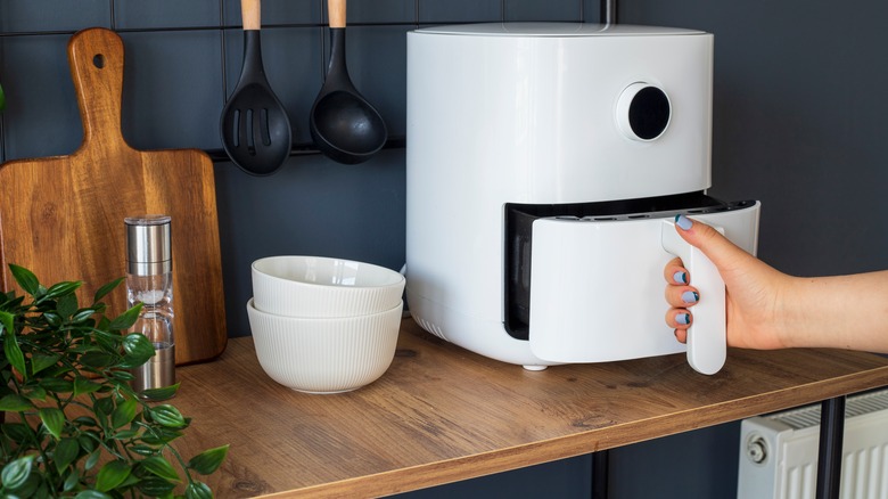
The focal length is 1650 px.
Prompt: what's the real distance the white air fryer located at (560, 190) to the white ceramic bowl located at (325, 349)
Response: About 0.24 m apart.

Prompt: For a two-finger grasp, how wide is the grinder metal cap?
Response: Somewhere near 0.05 m.

Prompt: What does the air fryer control dial measure across?
Response: 0.05 m or so.

